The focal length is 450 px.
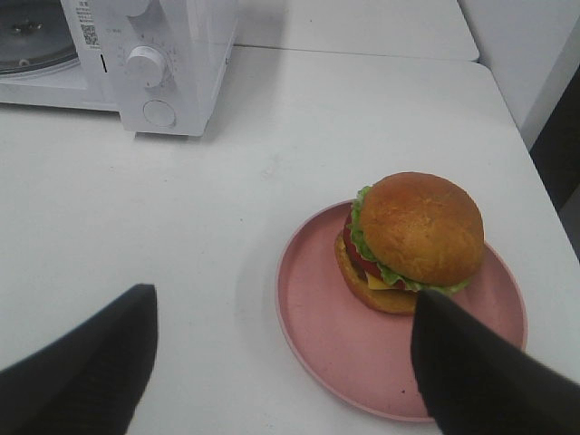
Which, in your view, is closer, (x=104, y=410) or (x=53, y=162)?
(x=104, y=410)

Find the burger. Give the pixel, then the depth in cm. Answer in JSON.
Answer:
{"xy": [412, 237], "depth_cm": 33.7}

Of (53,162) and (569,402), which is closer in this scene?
(569,402)

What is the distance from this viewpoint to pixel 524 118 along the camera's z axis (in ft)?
1.86

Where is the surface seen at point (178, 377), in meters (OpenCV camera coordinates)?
(-0.085, 0.136, 0.350)

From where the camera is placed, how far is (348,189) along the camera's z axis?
488mm

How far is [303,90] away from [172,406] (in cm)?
42.2

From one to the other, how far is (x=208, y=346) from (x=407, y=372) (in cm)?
15.7

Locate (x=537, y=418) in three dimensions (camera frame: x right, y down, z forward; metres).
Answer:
(0.040, 0.035, 0.074)

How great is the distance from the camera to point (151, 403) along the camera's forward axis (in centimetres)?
33.6

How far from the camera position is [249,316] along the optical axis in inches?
15.14

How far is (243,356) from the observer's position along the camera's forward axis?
36.2 centimetres

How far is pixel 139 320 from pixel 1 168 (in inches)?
19.42

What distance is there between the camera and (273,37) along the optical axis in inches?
27.77

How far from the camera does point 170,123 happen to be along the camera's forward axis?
0.51 meters

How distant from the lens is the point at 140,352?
0.10 meters

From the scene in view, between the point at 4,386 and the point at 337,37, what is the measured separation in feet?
2.34

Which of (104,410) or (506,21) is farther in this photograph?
(506,21)
